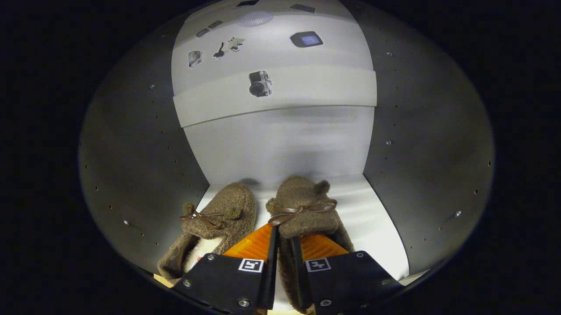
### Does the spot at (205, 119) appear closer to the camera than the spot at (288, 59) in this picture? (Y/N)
N

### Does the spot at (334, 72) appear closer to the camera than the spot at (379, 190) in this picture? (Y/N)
Y

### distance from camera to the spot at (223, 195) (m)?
0.189 m

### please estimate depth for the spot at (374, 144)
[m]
0.201 m

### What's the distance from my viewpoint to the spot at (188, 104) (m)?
0.194 m

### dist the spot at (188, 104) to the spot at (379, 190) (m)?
0.366 m

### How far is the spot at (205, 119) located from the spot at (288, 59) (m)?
0.169 m

